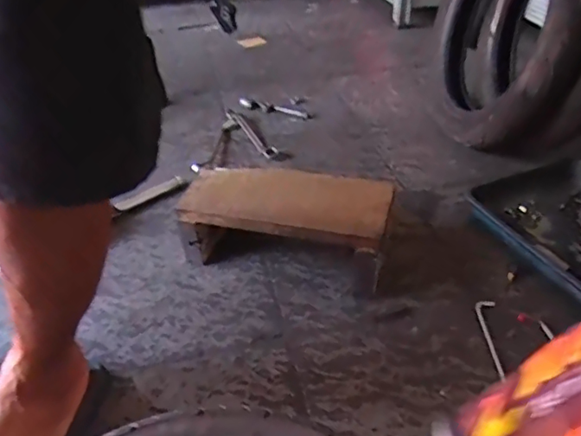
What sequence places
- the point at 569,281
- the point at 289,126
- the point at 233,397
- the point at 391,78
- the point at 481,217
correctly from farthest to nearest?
the point at 391,78, the point at 289,126, the point at 481,217, the point at 569,281, the point at 233,397

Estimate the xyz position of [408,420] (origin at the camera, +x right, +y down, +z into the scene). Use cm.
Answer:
(13.7, 23.6, 63.1)

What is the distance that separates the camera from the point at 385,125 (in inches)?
46.88

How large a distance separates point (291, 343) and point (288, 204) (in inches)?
8.11

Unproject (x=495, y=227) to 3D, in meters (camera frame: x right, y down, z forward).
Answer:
(0.328, 0.015, 0.867)

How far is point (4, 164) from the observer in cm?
34.3

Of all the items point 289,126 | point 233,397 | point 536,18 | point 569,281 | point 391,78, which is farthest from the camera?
point 536,18

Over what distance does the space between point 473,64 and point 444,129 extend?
14.52 inches

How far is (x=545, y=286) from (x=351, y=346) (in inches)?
11.89

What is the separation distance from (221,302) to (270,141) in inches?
18.91

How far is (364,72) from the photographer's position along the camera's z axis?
174.0cm

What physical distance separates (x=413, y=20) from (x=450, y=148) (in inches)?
31.36

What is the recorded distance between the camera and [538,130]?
1032 mm

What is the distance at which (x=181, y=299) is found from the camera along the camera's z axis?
0.804m

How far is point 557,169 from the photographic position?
3.138 feet

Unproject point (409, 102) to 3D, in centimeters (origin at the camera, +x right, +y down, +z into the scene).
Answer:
(28.0, -27.2, 127.8)

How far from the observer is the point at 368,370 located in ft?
2.269

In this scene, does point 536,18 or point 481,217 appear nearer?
point 481,217

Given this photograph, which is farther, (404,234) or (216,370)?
(404,234)

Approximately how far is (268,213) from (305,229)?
0.244 feet

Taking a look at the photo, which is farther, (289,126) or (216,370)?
(289,126)

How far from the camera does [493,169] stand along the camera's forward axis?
3.395 feet

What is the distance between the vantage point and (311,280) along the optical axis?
0.832m
